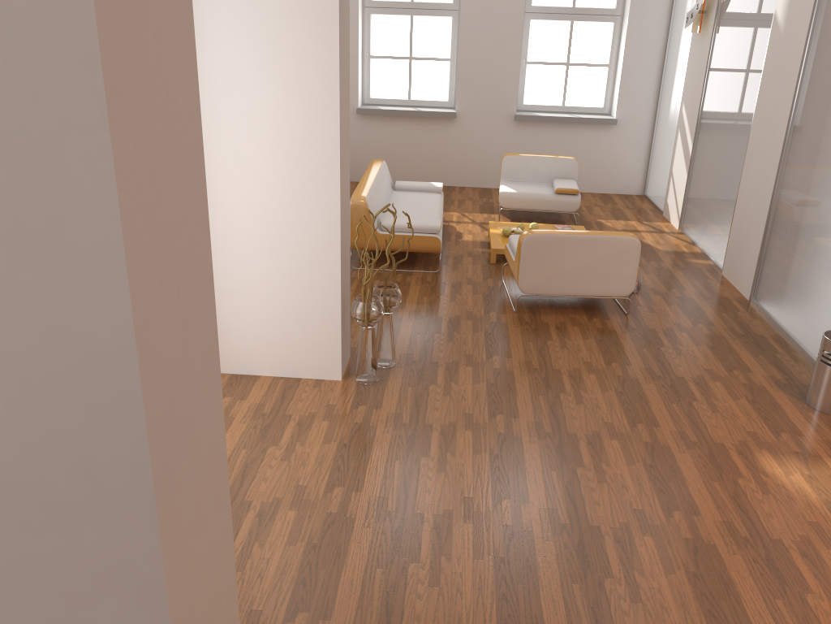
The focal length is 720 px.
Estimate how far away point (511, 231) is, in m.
7.154
